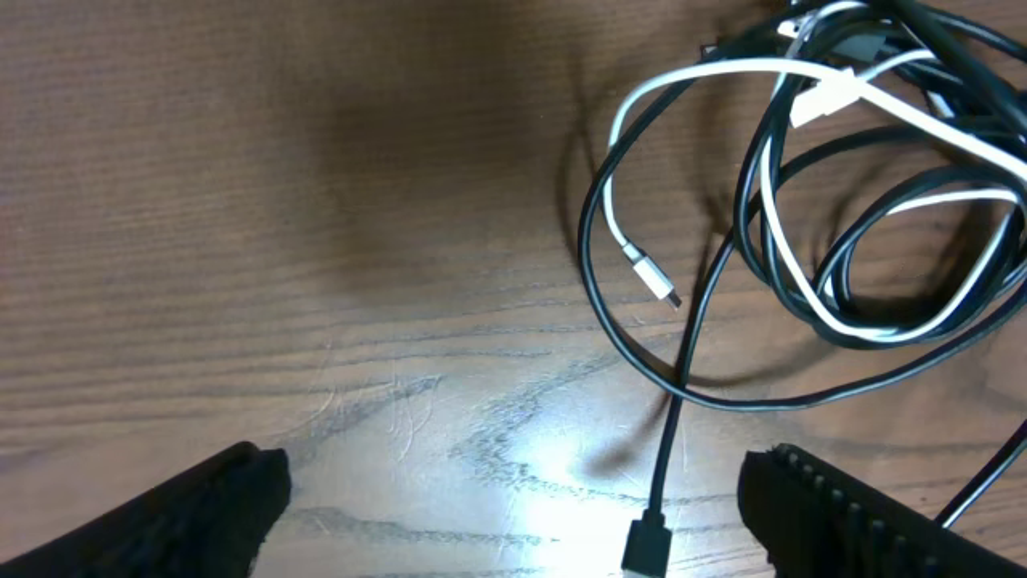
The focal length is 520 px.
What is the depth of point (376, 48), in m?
0.196
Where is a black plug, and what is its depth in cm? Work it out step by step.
Pixel: (647, 551)
Opposite edges: (628, 540), (669, 549)
Size in the image = sqrt((669 - 628)^2 + (549 - 540)^2) = 42 px
Real size: about 1.6 cm
Distance = focal length * real size / size in the image = 520 * 1.6 / 42 = 19.8 cm
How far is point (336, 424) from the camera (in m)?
0.207
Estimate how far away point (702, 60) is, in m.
0.191
